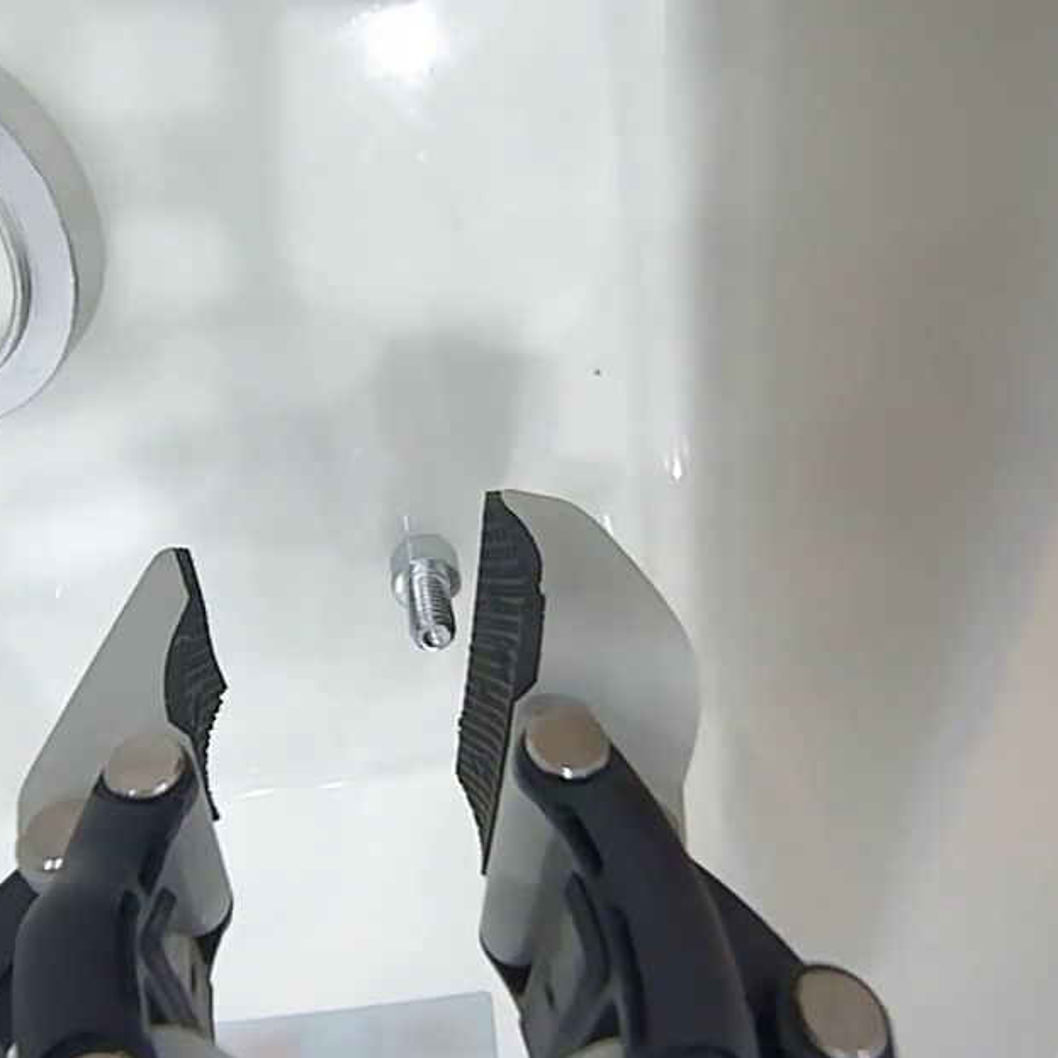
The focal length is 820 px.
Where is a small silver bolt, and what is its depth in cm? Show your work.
Location: (427, 593)
Endpoints: (425, 534), (425, 649)
Apparent span = 649 - 534 = 115 px
Actual span ≈ 2.1 cm
Depth = focal length × actual span / apparent span = 820 × 2.1 / 115 = 15.0 cm
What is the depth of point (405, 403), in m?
0.130
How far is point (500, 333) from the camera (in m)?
0.123
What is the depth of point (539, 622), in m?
0.101
